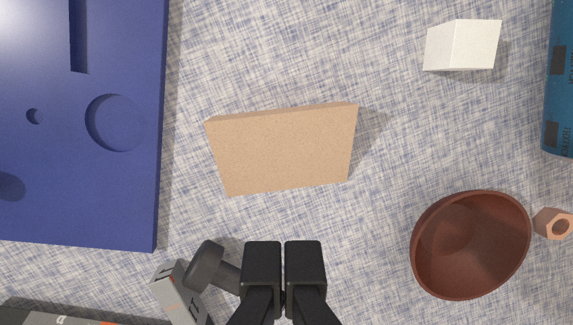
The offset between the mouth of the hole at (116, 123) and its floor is 0.004 meters.
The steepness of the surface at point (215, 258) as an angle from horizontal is 59°.
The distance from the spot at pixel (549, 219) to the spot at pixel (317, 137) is 0.229 meters.
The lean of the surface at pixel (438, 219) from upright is 90°.
